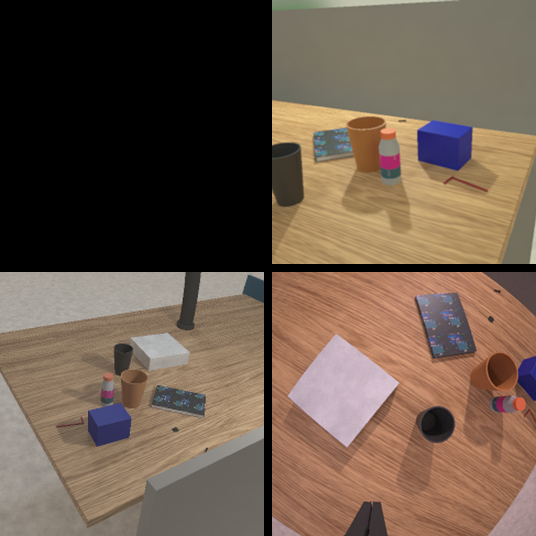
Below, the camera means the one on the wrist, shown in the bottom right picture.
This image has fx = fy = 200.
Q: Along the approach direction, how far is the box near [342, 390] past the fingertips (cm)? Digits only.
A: 28.9
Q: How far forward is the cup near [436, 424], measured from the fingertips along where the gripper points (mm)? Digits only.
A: 337
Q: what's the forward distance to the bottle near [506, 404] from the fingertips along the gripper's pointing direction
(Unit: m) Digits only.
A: 0.273
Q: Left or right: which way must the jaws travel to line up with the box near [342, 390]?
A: left
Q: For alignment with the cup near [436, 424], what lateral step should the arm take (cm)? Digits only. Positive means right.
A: 12.8
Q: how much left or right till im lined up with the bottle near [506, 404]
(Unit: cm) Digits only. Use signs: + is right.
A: 28.6
